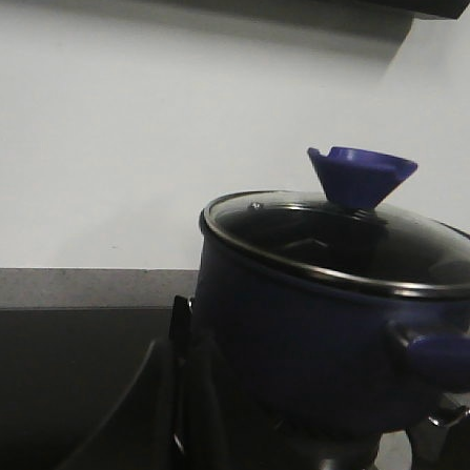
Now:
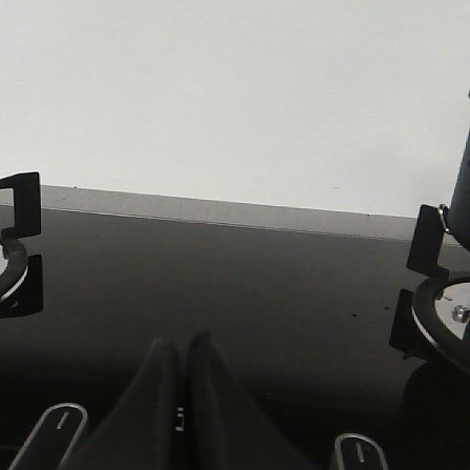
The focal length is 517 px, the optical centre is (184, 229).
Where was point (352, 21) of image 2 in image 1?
[116, 91]
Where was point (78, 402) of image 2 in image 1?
out of view
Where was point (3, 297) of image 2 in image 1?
out of view
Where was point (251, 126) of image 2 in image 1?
[23, 191]
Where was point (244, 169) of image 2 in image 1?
[19, 234]
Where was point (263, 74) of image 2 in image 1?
[30, 139]
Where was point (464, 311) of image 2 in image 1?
hidden
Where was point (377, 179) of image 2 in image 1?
[152, 236]
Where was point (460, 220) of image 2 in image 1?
[197, 332]
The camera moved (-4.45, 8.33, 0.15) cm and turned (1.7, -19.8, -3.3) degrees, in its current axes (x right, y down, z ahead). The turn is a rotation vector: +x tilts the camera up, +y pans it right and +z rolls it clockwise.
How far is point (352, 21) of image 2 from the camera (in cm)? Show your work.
Same point in image 1: (116, 91)
Lens distortion: small
Without the rotation = (116, 91) rotated by (-1.7, 19.8, 3.3) degrees = (304, 107)
Parallax in y = 107 - 21 = 86 px
Pixels from centre = 107 - 229 = -122 px
Depth = (focal length * move down - pixels from centre * move ahead) / parallax = (517 * 8.33 - (-122) * 0.15) / 86 = (4306.61 - (-18.3)) / 86 = 4324.91 / 86 = 50.3 cm
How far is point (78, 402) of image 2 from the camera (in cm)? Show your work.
Same point in image 1: out of view, so can't triangulate
Depth ~ 24.6 cm
